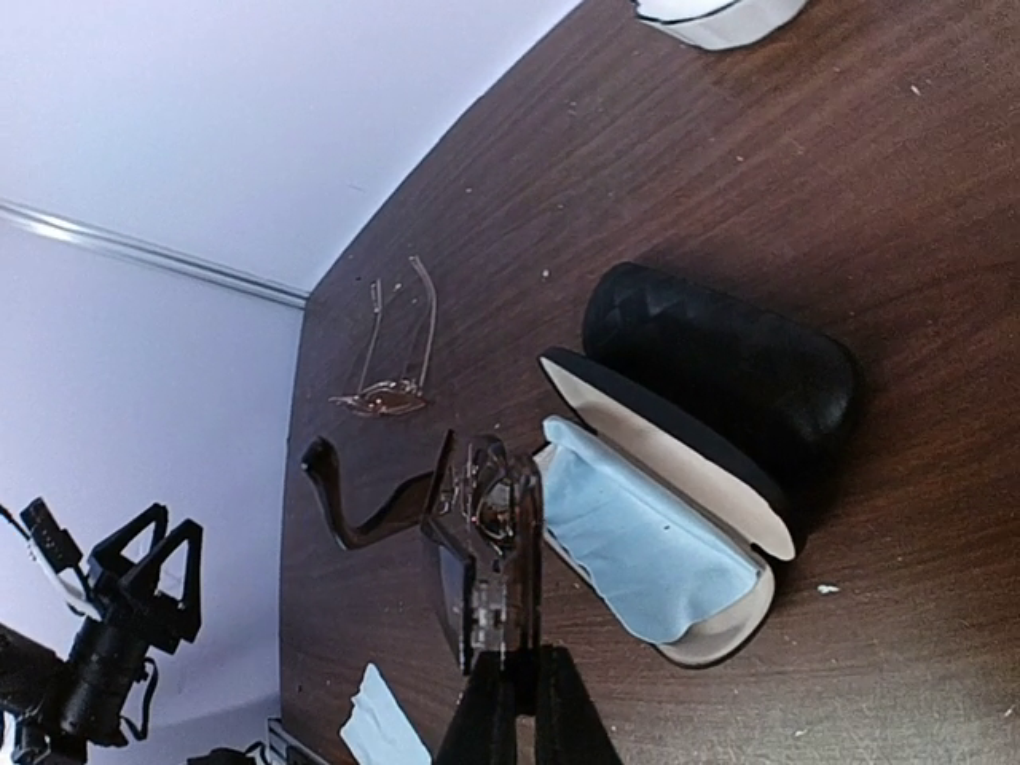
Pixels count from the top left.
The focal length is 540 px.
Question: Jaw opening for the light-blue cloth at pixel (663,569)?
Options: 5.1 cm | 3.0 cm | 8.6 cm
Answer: 5.1 cm

